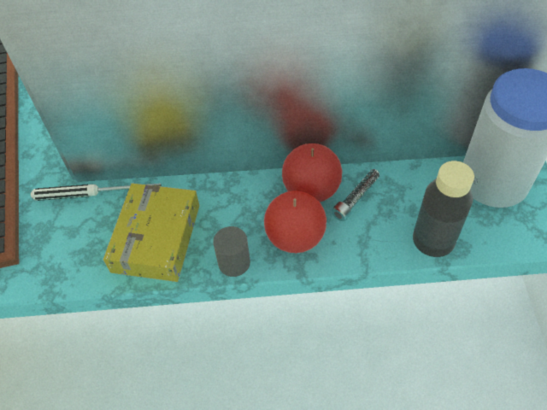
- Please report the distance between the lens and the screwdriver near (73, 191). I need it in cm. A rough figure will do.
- 65 cm
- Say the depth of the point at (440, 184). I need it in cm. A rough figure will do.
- 53 cm
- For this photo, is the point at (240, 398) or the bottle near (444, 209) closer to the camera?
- the bottle near (444, 209)
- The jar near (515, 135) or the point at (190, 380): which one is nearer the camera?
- the jar near (515, 135)
